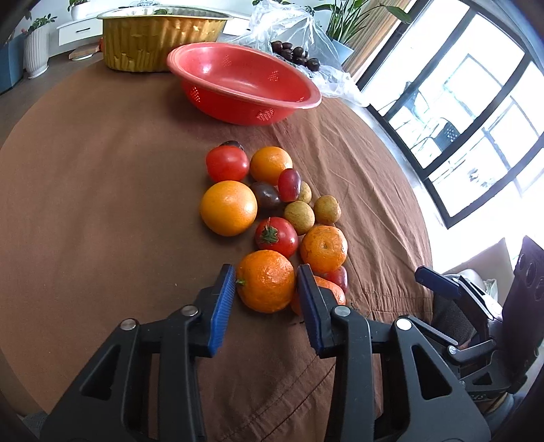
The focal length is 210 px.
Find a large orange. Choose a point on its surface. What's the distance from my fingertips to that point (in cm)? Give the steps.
Where the fingertips would meet: pixel (265, 272), depth ≈ 13.1 cm
Large orange: pixel (229, 203), depth ≈ 13.0 cm
Forward = object depth - fingertip depth = 13.0 - 13.1 = -0.1 cm
Right of the fingertips ≈ -2.2 cm
Down from the fingertips ≈ -4.4 cm
Distance = √(forward² + right² + down²) = √((-0.1)² + (-2.2)² + (-4.4)²) = 4.9 cm
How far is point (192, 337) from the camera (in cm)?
6.5
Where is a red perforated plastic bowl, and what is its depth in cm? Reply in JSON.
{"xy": [238, 85], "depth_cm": 27.3}
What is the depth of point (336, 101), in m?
0.422
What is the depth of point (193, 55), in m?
0.207
